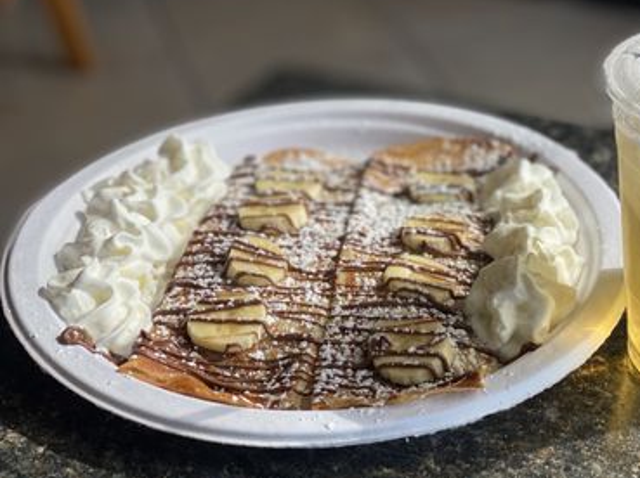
Query: depth from camera for the banana slice at (413, 354)
Tell me briefly.
Result: Looks like 655 mm.
Query: What depth would a depth sensor at the camera report for the swirled whipped cream at (134, 241)? Tell me briefly.
Result: About 707 mm from the camera.
Query: the camera and the crepe at (328, 283) more than 300 mm apart? (Y/N)
Result: Y.
Query: What's the distance from my viewpoint to the surface at (103, 281)? Tell me briefly.
Result: About 677 mm.
Query: distance the banana slice at (413, 354) and the surface at (103, 281)
Tell me briefly.
Result: They're about 122 mm apart.
Query: What's the camera's distance to the surface at (332, 175)? Tell me briefly.
Result: Around 778 mm.
Query: I'd like the distance from the camera to the surface at (533, 414). Tell me briefly.
Result: Approximately 649 mm.
